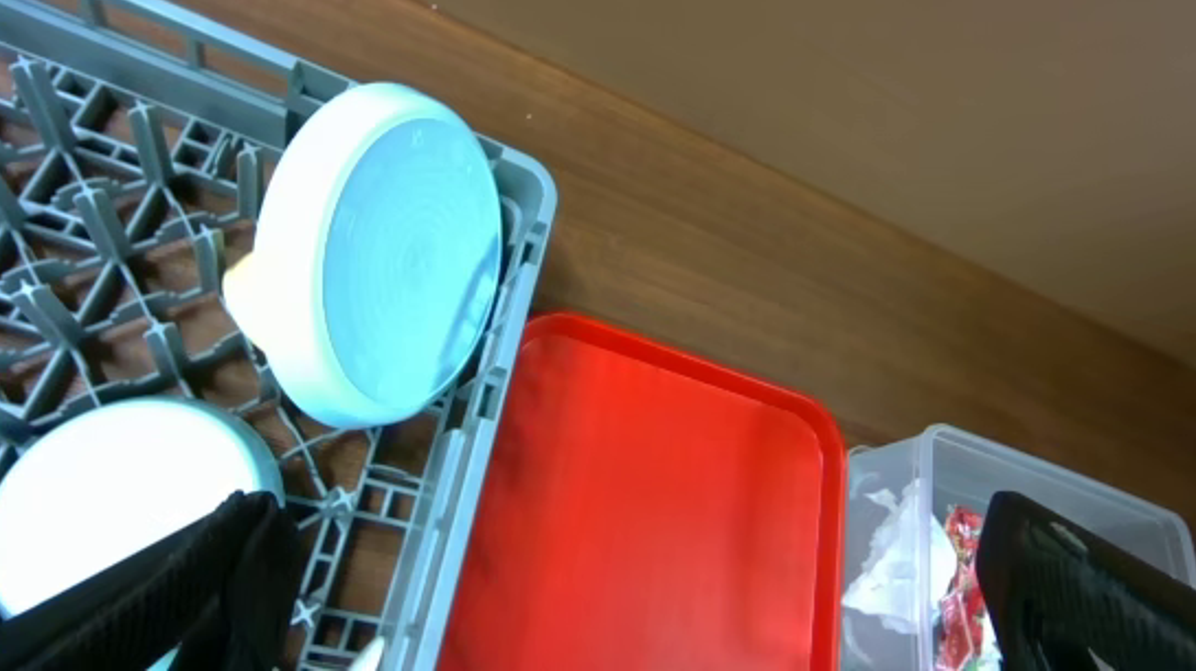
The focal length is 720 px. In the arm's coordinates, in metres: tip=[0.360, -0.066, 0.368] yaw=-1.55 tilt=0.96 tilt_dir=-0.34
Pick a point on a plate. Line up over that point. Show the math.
Plate: at (387, 257)
Spot straight below the gripper: (342, 573)
Offset right in the picture ≈ -0.014 m (measured parallel to the ground, though from here the point appears right of the landing spot)
Offset up in the picture ≈ 0.143 m
Picture right, in the arm's axes = (cos(yaw), sin(yaw)) = (cos(-1.55), sin(-1.55)) = (0.021, -1.000)
Picture up, in the arm's axes = (-sin(yaw), cos(yaw)) = (1.000, 0.021)
Move = offset right × picture right + offset up × picture up = -0.014 × (0.021, -1.000) + 0.143 × (1.000, 0.021) = (0.143, 0.017) m
Goal = tip + move = (0.360, -0.066) + (0.143, 0.017) = (0.503, -0.049) m
Length of the move = √(0.143² + 0.017²) = 0.144 m
Lined up before moving (within 0.02 m)? 0.144 ≥ 0.02, so no
